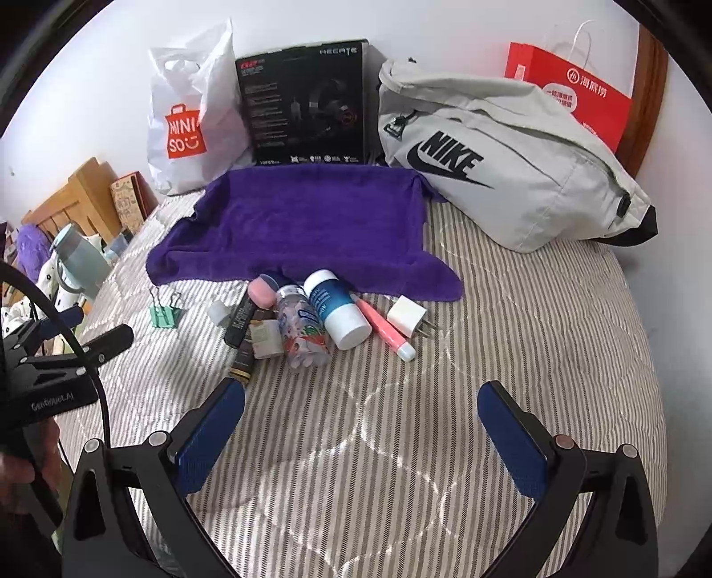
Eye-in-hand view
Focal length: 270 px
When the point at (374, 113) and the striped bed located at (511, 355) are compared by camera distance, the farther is the point at (374, 113).
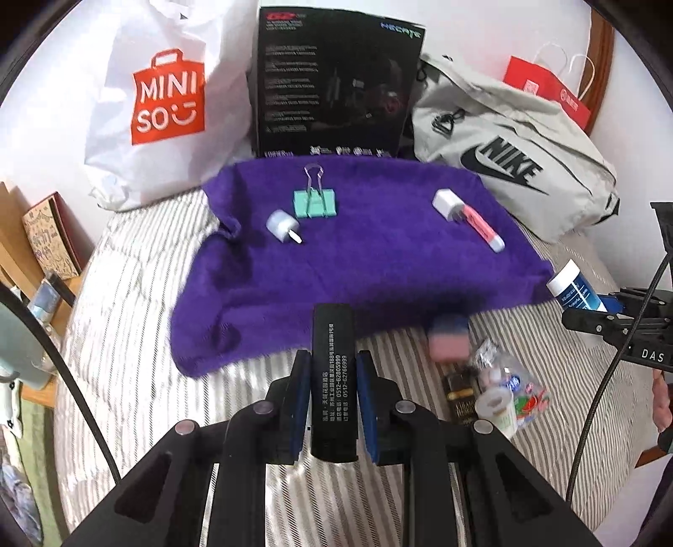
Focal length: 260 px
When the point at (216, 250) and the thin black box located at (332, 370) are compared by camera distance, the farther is the point at (216, 250).
